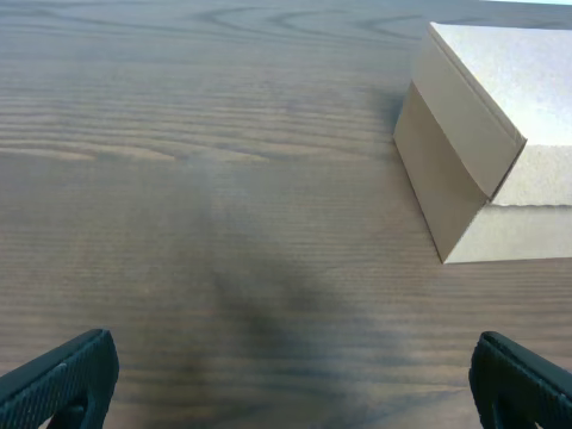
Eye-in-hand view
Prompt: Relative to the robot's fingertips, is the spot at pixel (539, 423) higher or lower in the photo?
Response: lower

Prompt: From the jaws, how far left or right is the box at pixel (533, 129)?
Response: right 11.6cm

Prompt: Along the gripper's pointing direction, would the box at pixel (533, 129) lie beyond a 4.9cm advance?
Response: yes

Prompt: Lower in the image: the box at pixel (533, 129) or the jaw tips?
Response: the jaw tips

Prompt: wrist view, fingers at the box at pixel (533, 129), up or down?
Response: up

